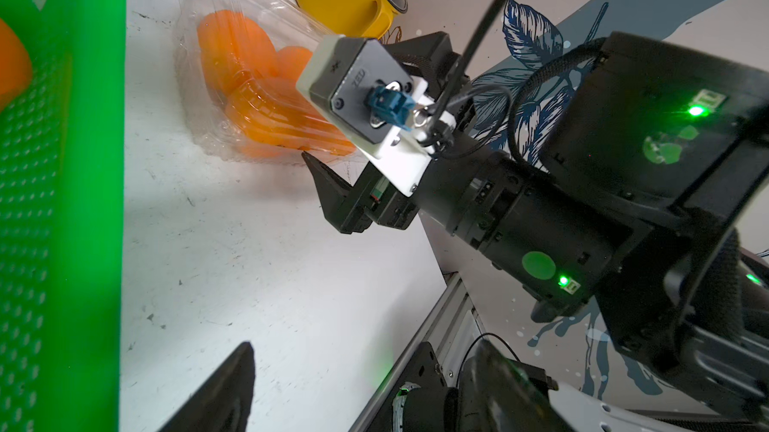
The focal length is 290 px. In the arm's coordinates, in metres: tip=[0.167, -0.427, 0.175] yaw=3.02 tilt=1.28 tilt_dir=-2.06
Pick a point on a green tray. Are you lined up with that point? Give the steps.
Green tray: at (40, 166)
Where the gripper would land, going straight down: (160, 382)
Error right in the picture ≈ -0.098 m
Error up in the picture ≈ 0.065 m
Picture right, in the arm's axes = (cos(yaw), sin(yaw)) = (cos(3.02), sin(3.02)) = (-0.993, 0.121)
Picture up, in the arm's axes = (-sin(yaw), cos(yaw)) = (-0.121, -0.993)
Move = error right × picture right + error up × picture up = -0.098 × (-0.993, 0.121) + 0.065 × (-0.121, -0.993) = (0.089, -0.076) m
Target = tip + move = (0.167, -0.427) + (0.089, -0.076) = (0.256, -0.503) m
Distance to move = √(0.089² + (-0.076)²) = 0.117 m
Lined up (within 0.02 m)? 0.117 ≥ 0.02, so no
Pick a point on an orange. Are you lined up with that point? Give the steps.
Orange: at (234, 43)
Where the gripper would land, going straight down: (160, 382)
Error right in the picture ≈ -0.052 m (as if seen from straight overhead; perspective puts the point's pixel right of the landing spot)
Error up in the picture ≈ 0.221 m
Picture right, in the arm's axes = (cos(yaw), sin(yaw)) = (cos(3.02), sin(3.02)) = (-0.993, 0.121)
Picture up, in the arm's axes = (-sin(yaw), cos(yaw)) = (-0.121, -0.993)
Move = error right × picture right + error up × picture up = -0.052 × (-0.993, 0.121) + 0.221 × (-0.121, -0.993) = (0.025, -0.226) m
Target = tip + move = (0.167, -0.427) + (0.025, -0.226) = (0.192, -0.653) m
Distance to move = √(0.025² + (-0.226)²) = 0.227 m
Lined up (within 0.02 m)? 0.227 ≥ 0.02, so no
